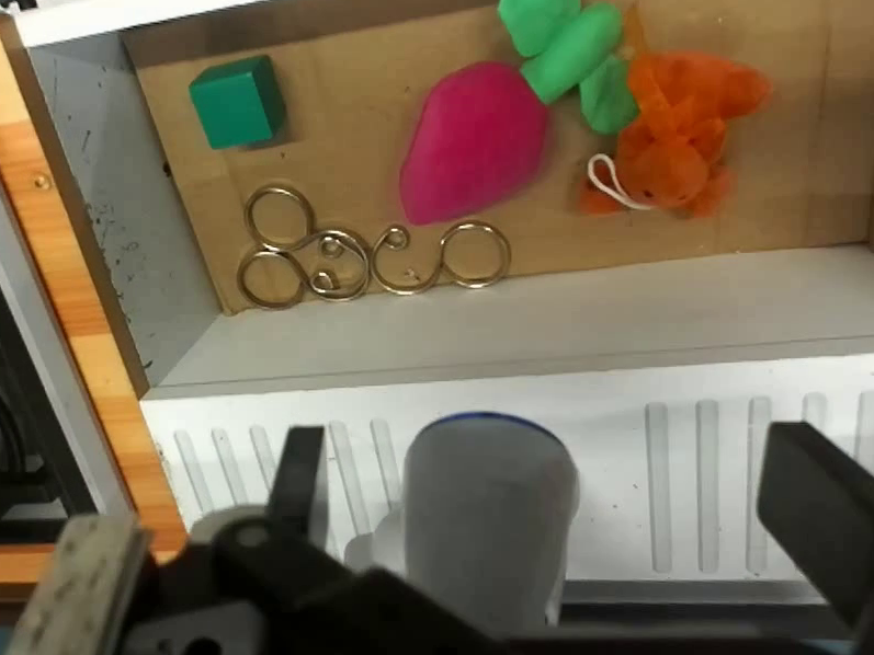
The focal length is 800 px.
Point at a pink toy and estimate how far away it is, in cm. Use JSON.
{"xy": [476, 142], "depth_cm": 33.6}
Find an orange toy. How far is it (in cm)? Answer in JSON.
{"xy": [679, 125], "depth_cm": 32.0}
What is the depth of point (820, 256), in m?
0.362
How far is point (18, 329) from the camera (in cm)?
34.9
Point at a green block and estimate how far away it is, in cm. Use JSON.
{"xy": [238, 102], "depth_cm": 35.8}
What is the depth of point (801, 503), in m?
0.147
